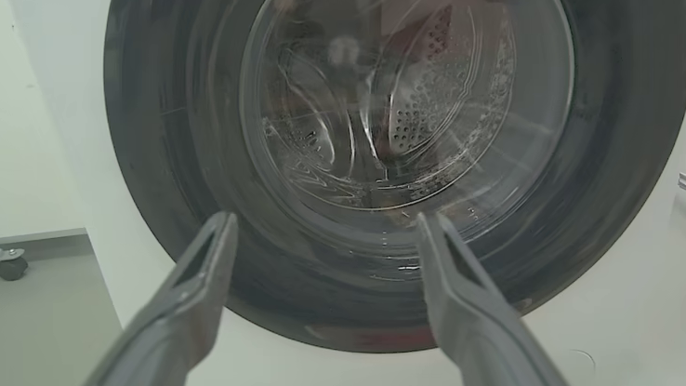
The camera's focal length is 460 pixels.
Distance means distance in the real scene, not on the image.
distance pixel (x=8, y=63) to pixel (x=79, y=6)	89 cm
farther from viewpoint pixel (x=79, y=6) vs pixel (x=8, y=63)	Pixel (x=8, y=63)
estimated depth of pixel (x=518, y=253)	47 cm
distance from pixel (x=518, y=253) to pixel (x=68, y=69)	45 cm
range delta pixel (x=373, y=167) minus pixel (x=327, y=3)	9 cm
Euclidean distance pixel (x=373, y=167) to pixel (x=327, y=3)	16 cm
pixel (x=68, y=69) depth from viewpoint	35 cm
